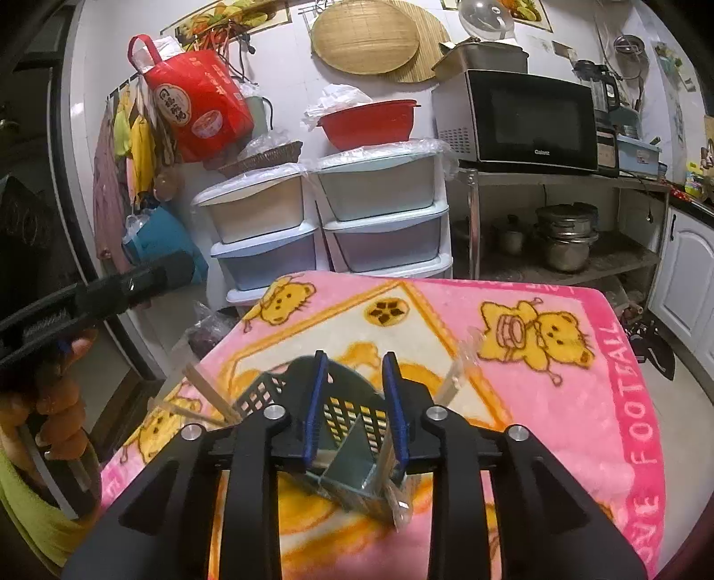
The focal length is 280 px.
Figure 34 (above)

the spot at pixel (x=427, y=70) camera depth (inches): 28.2
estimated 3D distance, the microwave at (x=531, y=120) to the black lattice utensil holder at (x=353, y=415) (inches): 30.2
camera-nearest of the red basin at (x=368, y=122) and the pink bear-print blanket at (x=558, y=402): pink bear-print blanket
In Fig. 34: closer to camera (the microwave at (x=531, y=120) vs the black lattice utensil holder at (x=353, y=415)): black lattice utensil holder
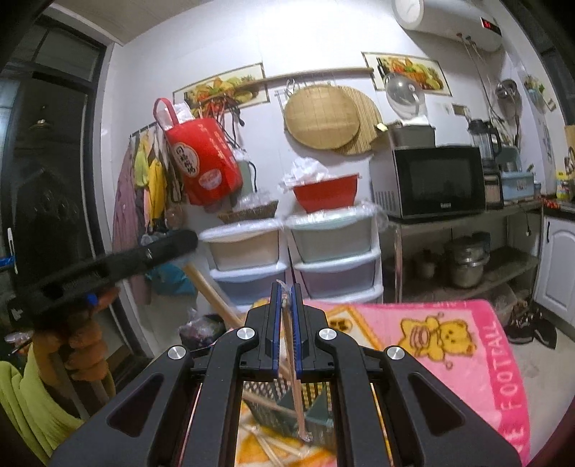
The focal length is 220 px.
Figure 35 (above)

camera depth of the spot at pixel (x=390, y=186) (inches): 31.0
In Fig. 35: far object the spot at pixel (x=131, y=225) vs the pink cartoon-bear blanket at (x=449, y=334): spot at pixel (x=131, y=225)
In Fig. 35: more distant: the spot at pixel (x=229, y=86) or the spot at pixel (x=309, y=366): spot at pixel (x=229, y=86)
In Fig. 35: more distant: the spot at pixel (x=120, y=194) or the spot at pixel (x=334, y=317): spot at pixel (x=120, y=194)
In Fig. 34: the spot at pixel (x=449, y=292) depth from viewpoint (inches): 21.6
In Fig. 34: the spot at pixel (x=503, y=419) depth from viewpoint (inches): 10.9
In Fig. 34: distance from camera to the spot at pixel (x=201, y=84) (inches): 21.4
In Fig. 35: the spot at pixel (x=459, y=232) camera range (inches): 40.4
